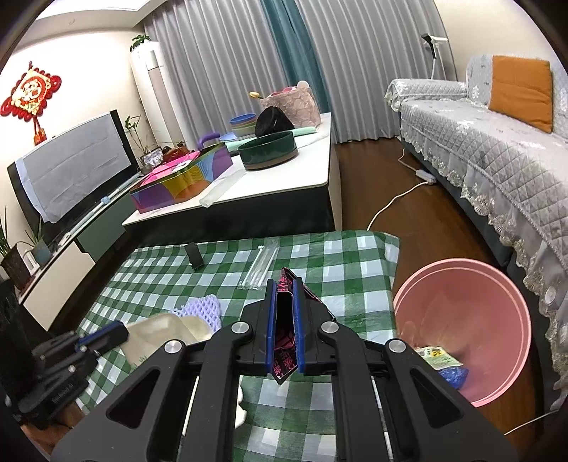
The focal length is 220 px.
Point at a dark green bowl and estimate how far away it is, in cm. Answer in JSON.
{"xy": [277, 148], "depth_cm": 47.1}
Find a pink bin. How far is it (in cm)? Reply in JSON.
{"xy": [460, 305], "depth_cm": 30.5}
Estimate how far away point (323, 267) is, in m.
0.336
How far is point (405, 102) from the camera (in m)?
1.139
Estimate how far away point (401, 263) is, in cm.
66.7
